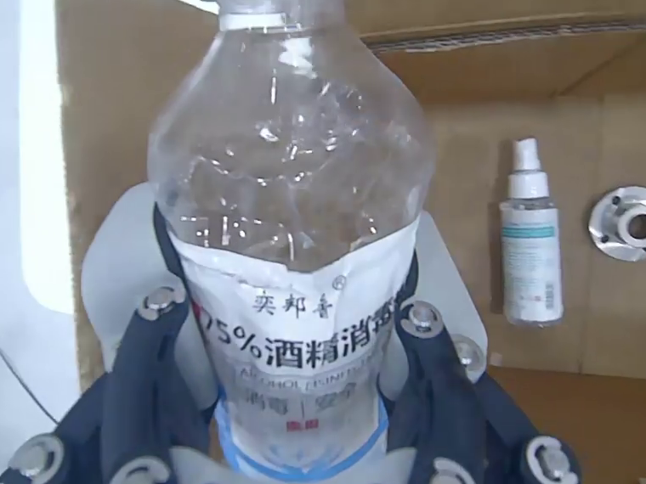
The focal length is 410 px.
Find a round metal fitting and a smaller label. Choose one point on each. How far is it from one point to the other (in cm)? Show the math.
Round metal fitting: at (631, 222), depth ≈ 28.5 cm
Smaller label: at (529, 241), depth ≈ 28.4 cm
Offset in the image plane ≈ 7.9 cm
Depth offset = 28.5 − 28.4 = 0.1 cm
Distance = √(offset in the image plane² + depth offset²) = √(7.9² + 0.1²) = 7.9 cm
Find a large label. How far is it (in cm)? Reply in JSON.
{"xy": [295, 346], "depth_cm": 9.2}
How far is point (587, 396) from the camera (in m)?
0.284
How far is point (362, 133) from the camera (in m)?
0.079
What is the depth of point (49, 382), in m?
1.297
